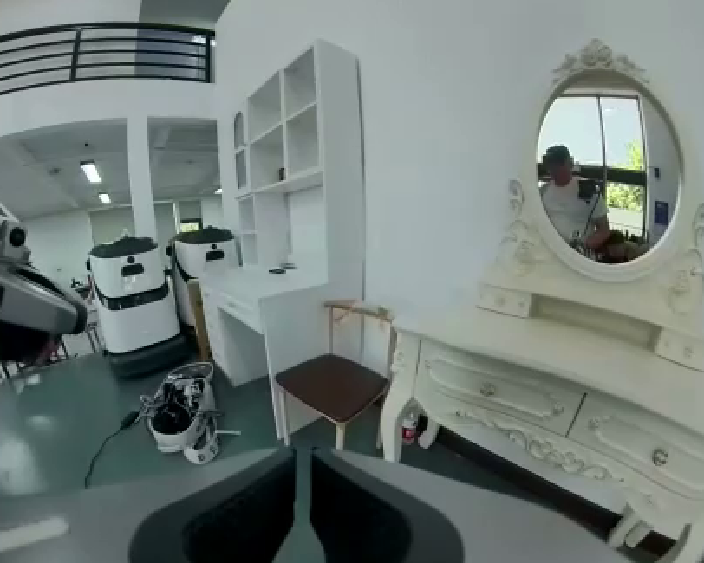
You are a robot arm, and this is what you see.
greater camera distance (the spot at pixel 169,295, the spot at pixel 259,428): spot at pixel 169,295
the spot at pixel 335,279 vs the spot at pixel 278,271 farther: spot at pixel 278,271
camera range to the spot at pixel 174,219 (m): 3.51
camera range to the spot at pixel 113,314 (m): 1.63
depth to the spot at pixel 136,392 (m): 1.51
